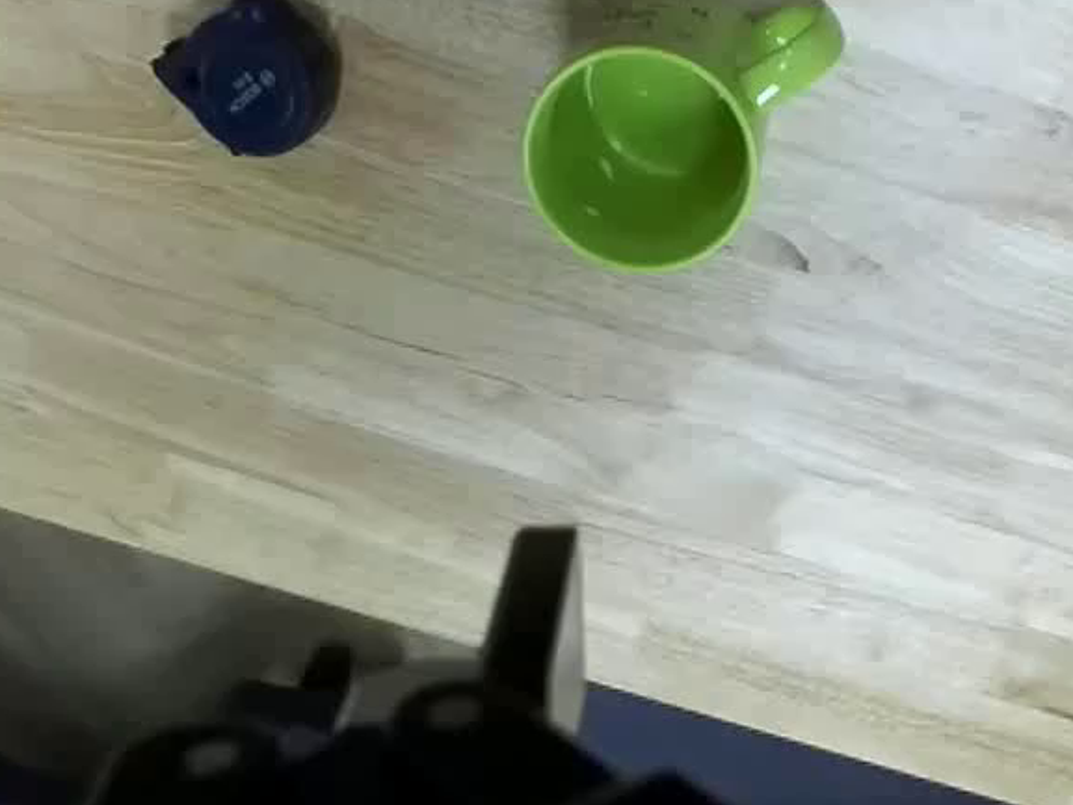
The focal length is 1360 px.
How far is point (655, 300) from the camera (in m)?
0.625
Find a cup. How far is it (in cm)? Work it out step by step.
Position in the image: (646, 123)
Edges: (584, 254), (732, 2)
Apparent size = sqrt((732 - 584)^2 + (254 - 2)^2) = 292 px
Real size ≈ 11.5 cm
Distance = focal length * real size / apparent size = 1360 * 11.5 / 292 = 53.6 cm
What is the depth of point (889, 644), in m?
0.714
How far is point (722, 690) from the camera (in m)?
0.747
